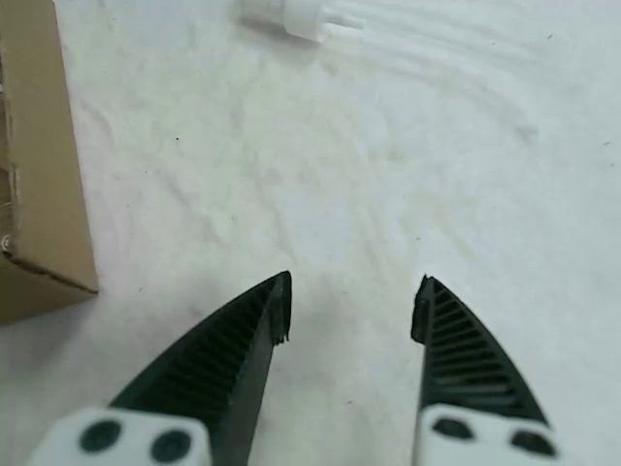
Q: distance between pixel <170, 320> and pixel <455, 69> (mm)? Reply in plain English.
roughly 203 millimeters
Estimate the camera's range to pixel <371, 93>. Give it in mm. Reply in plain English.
Depth: 241 millimeters.
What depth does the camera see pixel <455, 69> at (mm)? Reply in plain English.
Roughly 250 millimeters from the viewpoint.
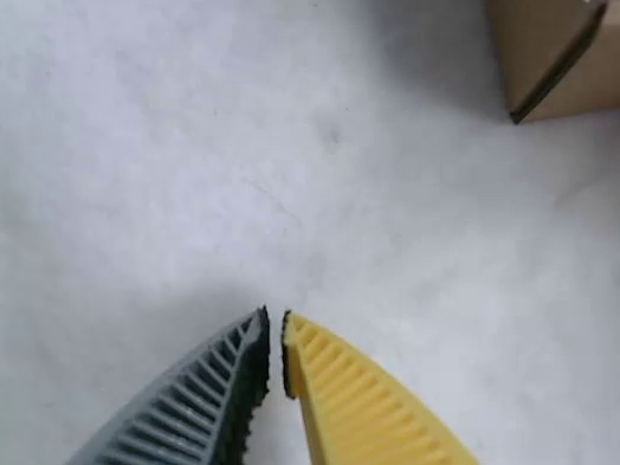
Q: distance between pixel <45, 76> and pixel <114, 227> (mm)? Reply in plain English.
roughly 58 millimeters
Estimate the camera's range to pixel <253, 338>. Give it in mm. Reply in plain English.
Depth: 118 millimeters.
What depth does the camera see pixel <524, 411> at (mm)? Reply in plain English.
Roughly 142 millimeters from the viewpoint.
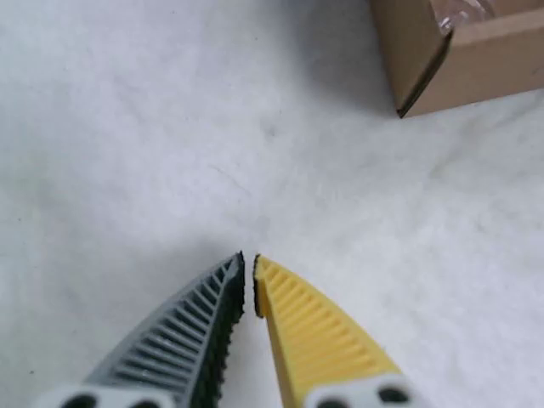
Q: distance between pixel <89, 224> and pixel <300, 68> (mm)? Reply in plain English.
roughly 117 millimeters
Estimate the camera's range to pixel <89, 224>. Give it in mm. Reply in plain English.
Depth: 173 millimeters.
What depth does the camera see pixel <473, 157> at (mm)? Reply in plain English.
Roughly 152 millimeters from the viewpoint.
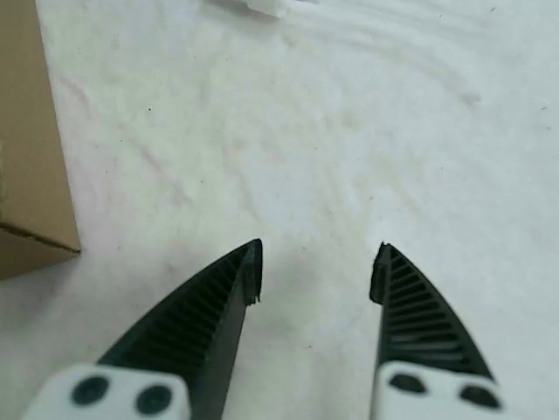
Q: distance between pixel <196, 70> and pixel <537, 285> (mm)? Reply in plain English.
roughly 215 millimeters
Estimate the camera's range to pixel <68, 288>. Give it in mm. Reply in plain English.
Depth: 184 millimeters.
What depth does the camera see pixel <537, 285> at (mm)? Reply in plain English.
Roughly 198 millimeters from the viewpoint.
